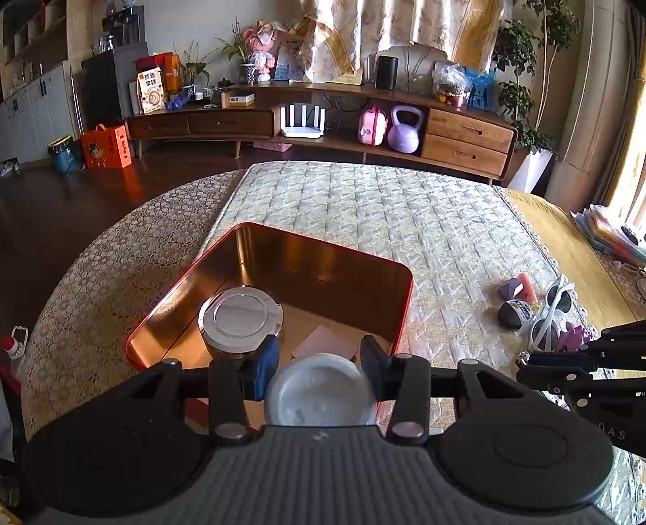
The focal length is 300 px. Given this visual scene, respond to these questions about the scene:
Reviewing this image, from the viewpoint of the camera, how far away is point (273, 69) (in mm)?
1587

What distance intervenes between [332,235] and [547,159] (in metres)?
1.728

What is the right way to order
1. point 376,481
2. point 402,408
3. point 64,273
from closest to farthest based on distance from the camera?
1. point 376,481
2. point 402,408
3. point 64,273

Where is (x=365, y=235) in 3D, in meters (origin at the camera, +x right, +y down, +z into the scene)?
(0.061, -0.045, 0.399)

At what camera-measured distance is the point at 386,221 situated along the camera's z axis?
429 millimetres

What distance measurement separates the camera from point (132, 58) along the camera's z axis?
144.9 cm

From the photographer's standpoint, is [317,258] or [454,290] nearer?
[317,258]

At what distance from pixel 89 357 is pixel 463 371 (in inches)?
12.96

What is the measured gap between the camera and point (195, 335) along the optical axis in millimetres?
262

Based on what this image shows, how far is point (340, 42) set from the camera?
1.346 m

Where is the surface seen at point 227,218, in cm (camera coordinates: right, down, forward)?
(-13.2, -7.3, 41.6)

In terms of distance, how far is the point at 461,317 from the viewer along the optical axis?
0.299 m

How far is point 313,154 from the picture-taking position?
1.808 meters

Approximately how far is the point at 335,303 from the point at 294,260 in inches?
2.34

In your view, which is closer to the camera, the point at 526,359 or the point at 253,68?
the point at 526,359

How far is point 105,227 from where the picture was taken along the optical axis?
1249mm

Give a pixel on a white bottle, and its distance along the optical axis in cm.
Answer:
(321,390), 10.1 cm

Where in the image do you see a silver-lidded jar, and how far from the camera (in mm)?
[241, 319], 249 mm

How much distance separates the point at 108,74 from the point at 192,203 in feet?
6.601
